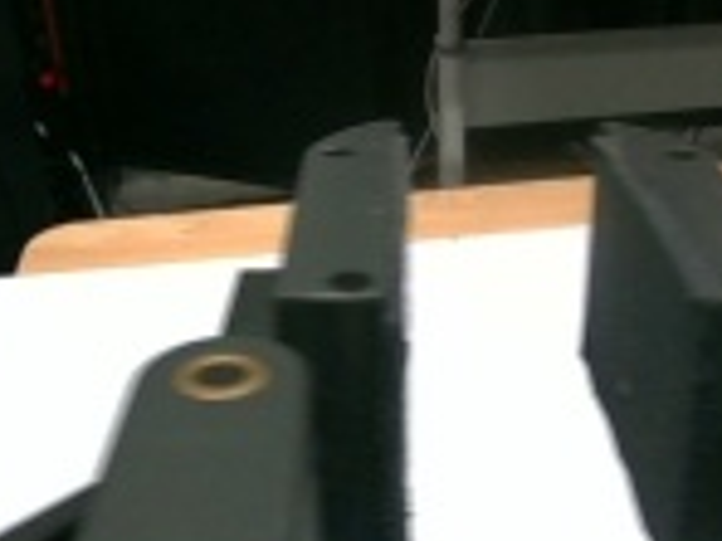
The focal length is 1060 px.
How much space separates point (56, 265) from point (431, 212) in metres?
0.185

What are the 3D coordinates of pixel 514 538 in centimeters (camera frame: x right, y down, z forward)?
(4.3, 7.4, 28.9)

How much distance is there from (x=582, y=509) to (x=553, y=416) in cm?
4.6

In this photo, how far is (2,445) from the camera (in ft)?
1.122

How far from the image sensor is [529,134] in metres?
2.177

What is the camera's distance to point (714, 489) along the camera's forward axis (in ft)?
0.282

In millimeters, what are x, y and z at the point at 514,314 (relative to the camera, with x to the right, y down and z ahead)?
(59, 17, 401)

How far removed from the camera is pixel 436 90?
5.972ft

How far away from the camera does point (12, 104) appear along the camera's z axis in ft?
4.775

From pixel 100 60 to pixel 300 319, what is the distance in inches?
84.64

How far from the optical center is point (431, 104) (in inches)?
74.73

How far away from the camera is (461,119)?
5.960 feet

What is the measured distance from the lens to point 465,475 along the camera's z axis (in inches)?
12.41

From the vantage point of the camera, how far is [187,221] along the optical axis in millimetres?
542

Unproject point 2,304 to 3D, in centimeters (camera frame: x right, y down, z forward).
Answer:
(-14.2, 1.4, 43.0)

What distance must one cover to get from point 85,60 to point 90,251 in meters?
1.708
